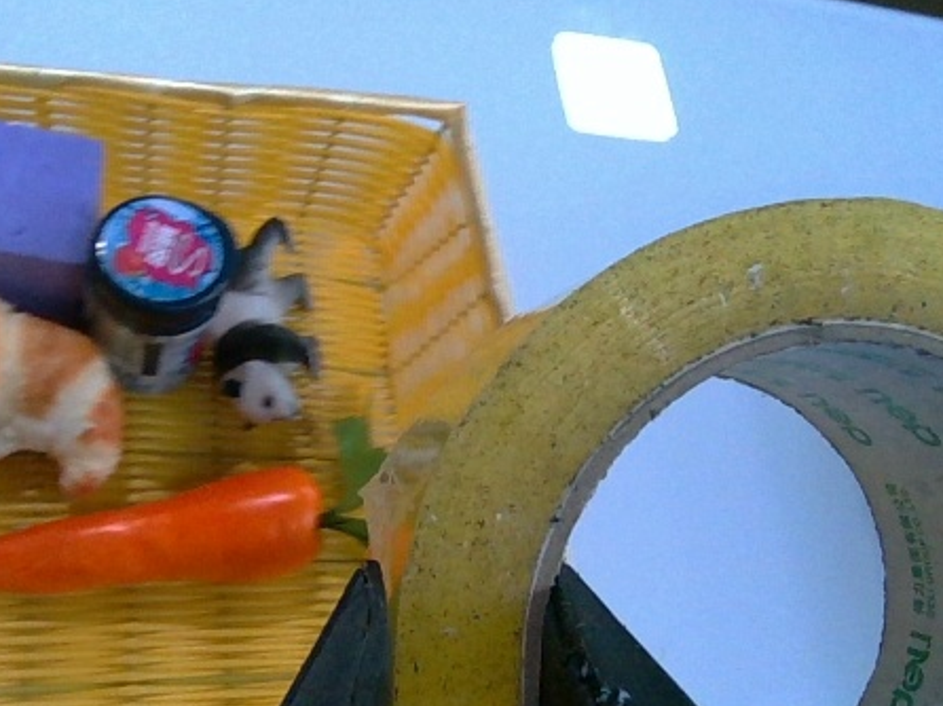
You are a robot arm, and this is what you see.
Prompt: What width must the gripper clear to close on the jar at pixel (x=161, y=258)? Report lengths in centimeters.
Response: 4.5 centimeters

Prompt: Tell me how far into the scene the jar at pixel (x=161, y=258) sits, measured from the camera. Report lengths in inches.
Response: 11.3 inches

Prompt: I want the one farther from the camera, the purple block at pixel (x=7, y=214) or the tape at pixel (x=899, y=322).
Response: The purple block

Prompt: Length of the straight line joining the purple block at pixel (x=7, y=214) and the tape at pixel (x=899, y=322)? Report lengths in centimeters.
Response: 28.5 centimeters

